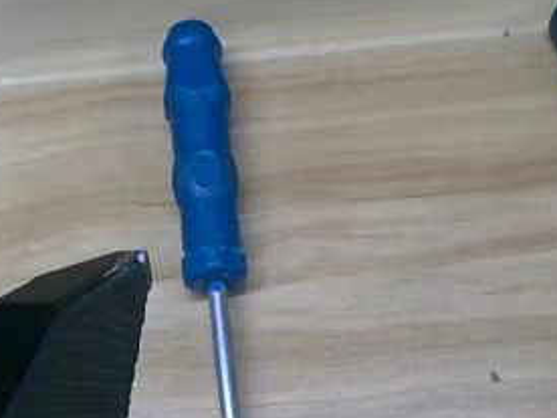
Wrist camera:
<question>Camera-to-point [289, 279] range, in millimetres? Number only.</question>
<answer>228</answer>
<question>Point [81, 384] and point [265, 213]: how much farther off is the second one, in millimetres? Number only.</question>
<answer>158</answer>
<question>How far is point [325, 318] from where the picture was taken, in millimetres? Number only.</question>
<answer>222</answer>
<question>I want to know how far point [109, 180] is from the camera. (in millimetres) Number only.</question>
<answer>250</answer>
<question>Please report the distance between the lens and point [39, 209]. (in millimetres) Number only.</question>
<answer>247</answer>
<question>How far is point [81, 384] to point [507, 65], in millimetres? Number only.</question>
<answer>211</answer>
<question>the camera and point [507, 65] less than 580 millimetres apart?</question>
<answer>yes</answer>
